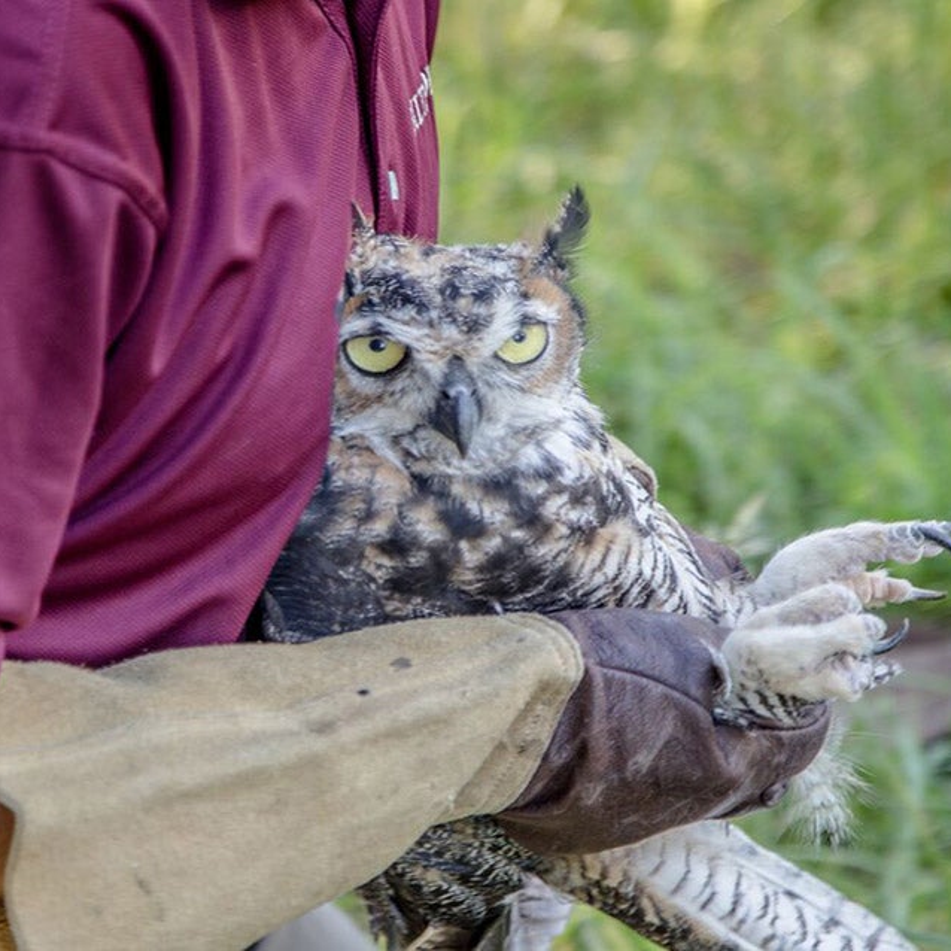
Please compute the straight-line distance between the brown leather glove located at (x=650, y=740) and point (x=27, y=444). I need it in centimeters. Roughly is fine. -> 36 cm
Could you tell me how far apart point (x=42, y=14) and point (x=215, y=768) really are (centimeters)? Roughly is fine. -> 31 cm
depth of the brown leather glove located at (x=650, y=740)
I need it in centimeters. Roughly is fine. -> 119 cm
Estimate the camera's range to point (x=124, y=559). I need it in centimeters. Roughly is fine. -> 108 cm
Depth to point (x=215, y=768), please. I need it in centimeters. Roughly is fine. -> 107 cm
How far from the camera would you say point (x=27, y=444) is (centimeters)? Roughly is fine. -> 97 cm
